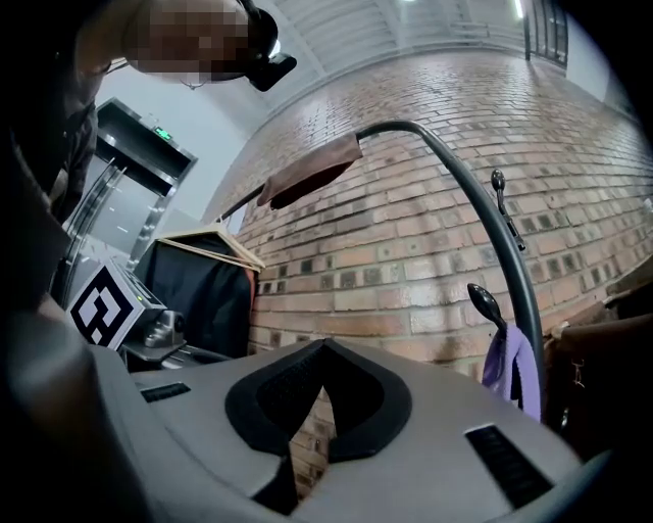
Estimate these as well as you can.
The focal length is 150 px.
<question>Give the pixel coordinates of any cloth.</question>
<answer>(312, 174)</answer>
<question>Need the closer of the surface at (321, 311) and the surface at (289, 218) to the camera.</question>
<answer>Of the surface at (321, 311) and the surface at (289, 218), nearest the camera position is the surface at (321, 311).</answer>
